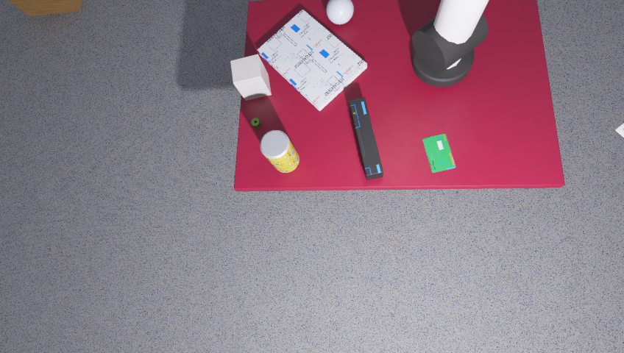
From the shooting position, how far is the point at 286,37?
0.993m

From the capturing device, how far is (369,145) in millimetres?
856

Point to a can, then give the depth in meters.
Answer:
(279, 151), 0.803 meters

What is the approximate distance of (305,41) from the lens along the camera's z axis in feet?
3.218

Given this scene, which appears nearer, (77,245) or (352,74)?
(352,74)

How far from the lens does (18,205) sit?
1863 millimetres

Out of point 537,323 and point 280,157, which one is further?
point 537,323

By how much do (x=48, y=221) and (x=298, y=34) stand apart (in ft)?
5.252

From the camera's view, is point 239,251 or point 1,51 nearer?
point 239,251

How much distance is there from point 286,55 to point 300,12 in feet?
0.429

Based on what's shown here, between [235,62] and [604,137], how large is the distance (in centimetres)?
150.0

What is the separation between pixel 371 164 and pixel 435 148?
0.526 ft

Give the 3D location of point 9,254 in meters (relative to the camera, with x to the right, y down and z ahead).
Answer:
(-1.451, 0.375, 1.800)

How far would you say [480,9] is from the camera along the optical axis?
2.262 feet

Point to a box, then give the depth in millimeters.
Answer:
(250, 77), 892 millimeters

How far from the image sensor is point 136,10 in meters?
2.067

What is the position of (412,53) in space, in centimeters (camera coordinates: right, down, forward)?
(25.3, -31.1, 94.8)

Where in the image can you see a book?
[312,59]

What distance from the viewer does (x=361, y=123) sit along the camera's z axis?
87.2cm

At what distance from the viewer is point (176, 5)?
6.670 feet

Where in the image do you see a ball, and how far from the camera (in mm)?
[340, 11], 942 mm
